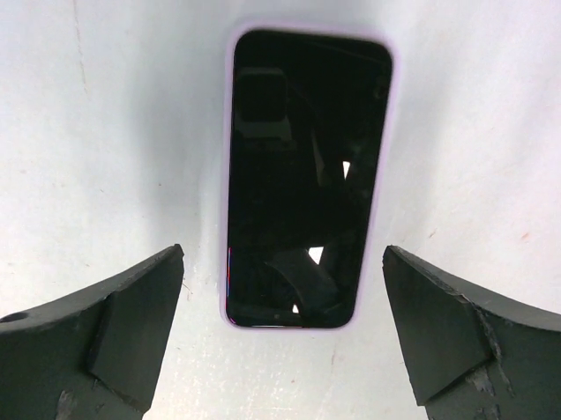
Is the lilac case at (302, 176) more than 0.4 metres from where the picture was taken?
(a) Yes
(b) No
b
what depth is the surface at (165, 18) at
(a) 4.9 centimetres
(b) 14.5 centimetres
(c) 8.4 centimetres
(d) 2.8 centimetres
b
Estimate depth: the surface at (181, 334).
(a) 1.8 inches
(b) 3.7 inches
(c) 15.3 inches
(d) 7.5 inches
d
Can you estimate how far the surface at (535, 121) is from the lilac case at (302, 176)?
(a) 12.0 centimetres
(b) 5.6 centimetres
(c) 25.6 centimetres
a
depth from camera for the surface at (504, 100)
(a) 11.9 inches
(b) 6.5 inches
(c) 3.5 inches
b
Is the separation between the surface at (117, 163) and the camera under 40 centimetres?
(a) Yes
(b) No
a
